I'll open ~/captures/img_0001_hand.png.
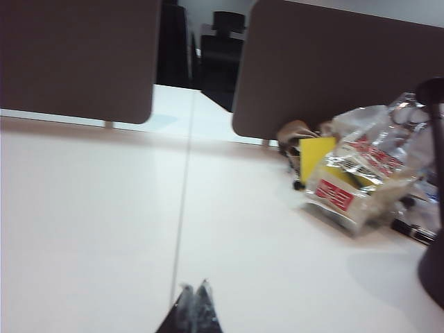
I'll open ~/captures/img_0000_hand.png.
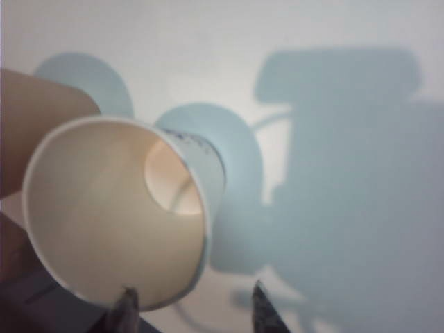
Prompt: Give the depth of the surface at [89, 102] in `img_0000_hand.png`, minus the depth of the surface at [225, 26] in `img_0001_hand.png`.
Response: -2681 mm

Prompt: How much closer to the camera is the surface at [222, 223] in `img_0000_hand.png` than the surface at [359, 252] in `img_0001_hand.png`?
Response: 244 mm

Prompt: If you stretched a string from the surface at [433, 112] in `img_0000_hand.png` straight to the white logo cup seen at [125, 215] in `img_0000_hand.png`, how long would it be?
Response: approximately 174 mm

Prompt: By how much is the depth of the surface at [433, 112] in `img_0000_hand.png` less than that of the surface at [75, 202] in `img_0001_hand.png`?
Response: 289 mm

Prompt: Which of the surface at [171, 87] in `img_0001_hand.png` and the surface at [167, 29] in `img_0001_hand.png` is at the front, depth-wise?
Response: the surface at [171, 87] in `img_0001_hand.png`

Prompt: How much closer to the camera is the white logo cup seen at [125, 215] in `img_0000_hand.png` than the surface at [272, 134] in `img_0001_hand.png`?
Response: 652 mm

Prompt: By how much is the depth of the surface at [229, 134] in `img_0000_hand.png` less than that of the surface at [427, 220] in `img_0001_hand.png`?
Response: 376 mm

